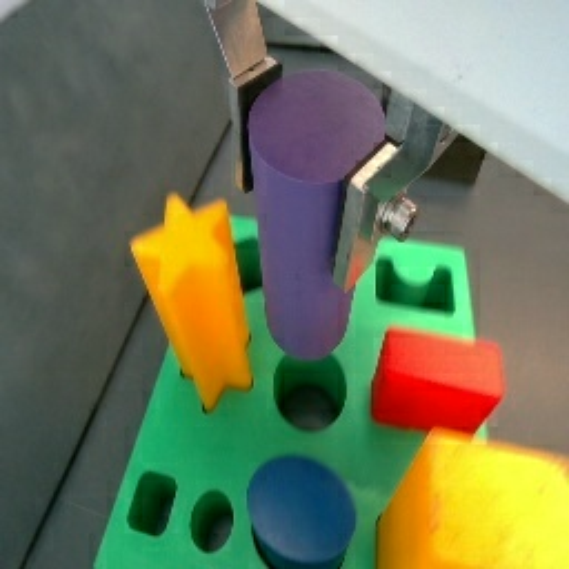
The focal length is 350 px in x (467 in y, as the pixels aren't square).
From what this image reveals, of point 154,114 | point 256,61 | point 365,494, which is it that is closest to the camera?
point 256,61

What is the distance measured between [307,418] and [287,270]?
0.17 metres

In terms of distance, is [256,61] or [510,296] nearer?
[256,61]

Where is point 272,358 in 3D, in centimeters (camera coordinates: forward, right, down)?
(26.1, -0.4, 4.0)

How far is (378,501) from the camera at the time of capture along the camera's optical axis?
0.689ft

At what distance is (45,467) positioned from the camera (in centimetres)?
26.5

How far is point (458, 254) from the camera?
299mm

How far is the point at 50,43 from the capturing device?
1.105 ft

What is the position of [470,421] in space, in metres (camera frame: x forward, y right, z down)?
(0.206, 0.115, 0.060)

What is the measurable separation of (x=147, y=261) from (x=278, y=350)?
116 mm

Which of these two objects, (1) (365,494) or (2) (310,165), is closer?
(2) (310,165)

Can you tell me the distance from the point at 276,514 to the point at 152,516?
4.86 inches

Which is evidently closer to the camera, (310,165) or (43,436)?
(310,165)

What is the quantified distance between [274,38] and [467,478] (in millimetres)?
612

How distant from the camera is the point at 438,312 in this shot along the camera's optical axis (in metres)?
0.31

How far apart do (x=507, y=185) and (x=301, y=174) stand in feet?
1.32

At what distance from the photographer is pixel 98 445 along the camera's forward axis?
288 millimetres

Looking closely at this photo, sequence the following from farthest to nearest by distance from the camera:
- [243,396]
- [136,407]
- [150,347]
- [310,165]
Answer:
[150,347]
[136,407]
[243,396]
[310,165]

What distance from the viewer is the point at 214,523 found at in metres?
0.25

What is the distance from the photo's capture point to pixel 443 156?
40.4cm

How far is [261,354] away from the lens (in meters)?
0.26

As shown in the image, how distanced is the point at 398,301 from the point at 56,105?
348 millimetres

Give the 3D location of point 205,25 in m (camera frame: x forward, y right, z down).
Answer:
(0.496, -0.104, -0.282)
